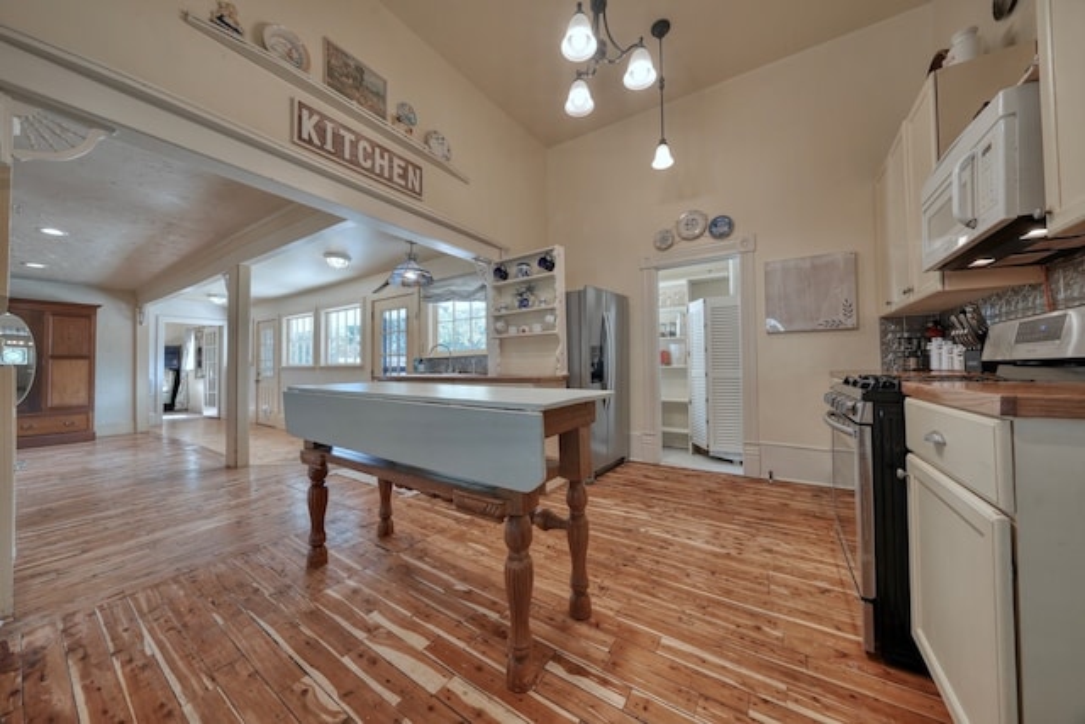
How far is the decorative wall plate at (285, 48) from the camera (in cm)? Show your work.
Edges: (261, 30), (310, 61)
Physical size ≈ 30.0 cm
Apparent size = √((310 − 261)² + (61 − 30)²) = 58 px
Focal length ≈ 370 px
Distance from the camera = focal length × physical size / apparent size = 370 × 30.0 / 58 = 191.4 cm
